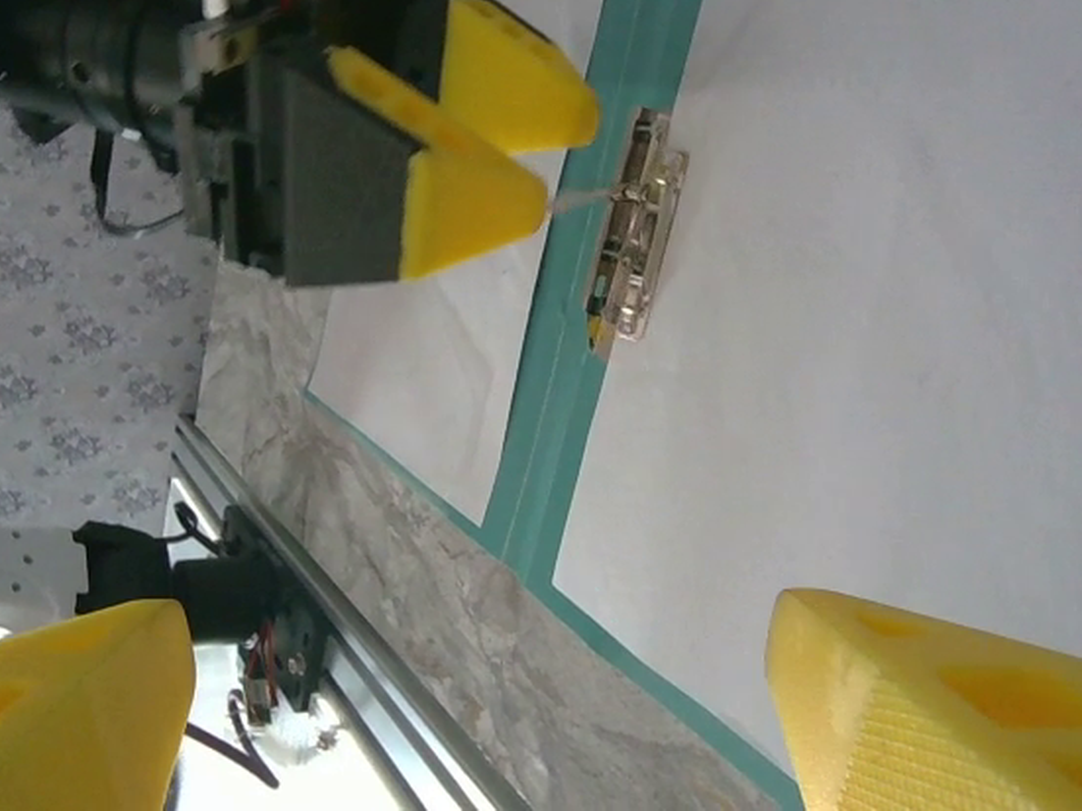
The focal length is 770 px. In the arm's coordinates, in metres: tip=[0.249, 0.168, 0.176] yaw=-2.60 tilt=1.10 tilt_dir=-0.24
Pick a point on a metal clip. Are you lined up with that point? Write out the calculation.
Metal clip: at (633, 240)
Spot straight below the gripper: (1017, 566)
Error right in the image ≈ -0.109 m
Error up in the image ≈ 0.118 m
Image right, in the arm's axes = (cos(yaw), sin(yaw)) = (cos(-2.60), sin(-2.60)) = (-0.857, -0.516)
Image up, in the arm's axes = (-sin(yaw), cos(yaw)) = (0.516, -0.857)
Move = error right * image right + error up * image up = -0.109 * (-0.857, -0.516) + 0.118 * (0.516, -0.857) = (0.154, -0.045) m
Target = tip + move = (0.249, 0.168) + (0.154, -0.045) = (0.403, 0.123) m
Distance to move = sqrt(0.154^2 + (-0.045)^2) = 0.160 m
Lined up (within 0.02 m)? 0.160 >= 0.02, so no
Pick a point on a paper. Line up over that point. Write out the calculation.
Paper: at (419, 358)
Spot straight below the gripper: (1017, 566)
Error right in the image ≈ -0.272 m
Error up in the image ≈ 0.103 m
Image right, in the arm's axes = (cos(yaw), sin(yaw)) = (cos(-2.60), sin(-2.60)) = (-0.857, -0.516)
Image up, in the arm's axes = (-sin(yaw), cos(yaw)) = (0.516, -0.857)
Move = error right * image right + error up * image up = -0.272 * (-0.857, -0.516) + 0.103 * (0.516, -0.857) = (0.286, 0.052) m
Target = tip + move = (0.249, 0.168) + (0.286, 0.052) = (0.535, 0.220) m
Distance to move = sqrt(0.286^2 + 0.052^2) = 0.291 m
Lined up to begin with (within 0.02 m)? 0.291 >= 0.02, so no
